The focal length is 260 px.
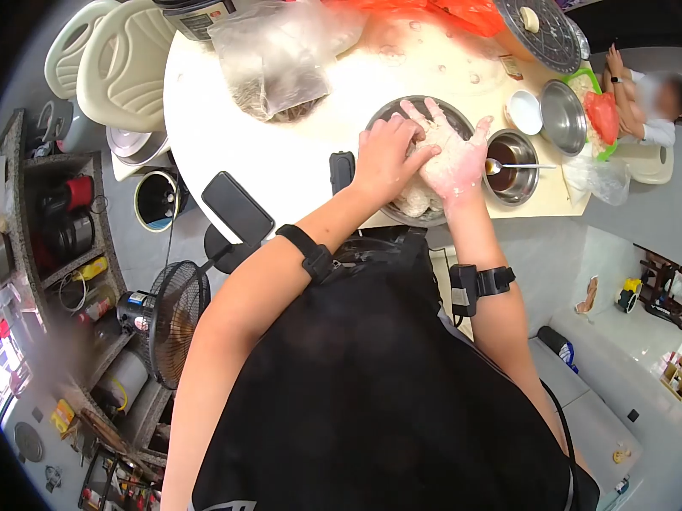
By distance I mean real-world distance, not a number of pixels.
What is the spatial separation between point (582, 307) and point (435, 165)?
2.41 metres

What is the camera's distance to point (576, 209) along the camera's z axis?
56.5cm

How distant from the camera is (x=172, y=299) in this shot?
0.62 m

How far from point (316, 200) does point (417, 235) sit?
8.30 inches

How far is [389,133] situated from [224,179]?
1.121 feet

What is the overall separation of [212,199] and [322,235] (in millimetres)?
317

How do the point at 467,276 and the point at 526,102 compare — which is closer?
the point at 467,276

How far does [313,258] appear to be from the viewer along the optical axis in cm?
29.0

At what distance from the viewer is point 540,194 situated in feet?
1.83

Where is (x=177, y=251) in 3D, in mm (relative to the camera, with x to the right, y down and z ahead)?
(-871, -27, 1193)

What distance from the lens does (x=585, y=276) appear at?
150.8 cm

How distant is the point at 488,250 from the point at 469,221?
4.8 centimetres

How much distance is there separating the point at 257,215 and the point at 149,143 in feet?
2.24

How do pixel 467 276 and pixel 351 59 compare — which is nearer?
pixel 467 276

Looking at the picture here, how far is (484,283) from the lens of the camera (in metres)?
0.32

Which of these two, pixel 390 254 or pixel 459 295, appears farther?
pixel 390 254

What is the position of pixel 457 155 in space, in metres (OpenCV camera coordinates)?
(0.162, -0.144, 0.325)

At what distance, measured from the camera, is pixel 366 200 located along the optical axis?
1.086ft

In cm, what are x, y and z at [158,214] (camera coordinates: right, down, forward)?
(-87.2, -19.7, 101.1)

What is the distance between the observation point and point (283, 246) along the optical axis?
0.28m

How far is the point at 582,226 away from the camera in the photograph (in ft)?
4.50
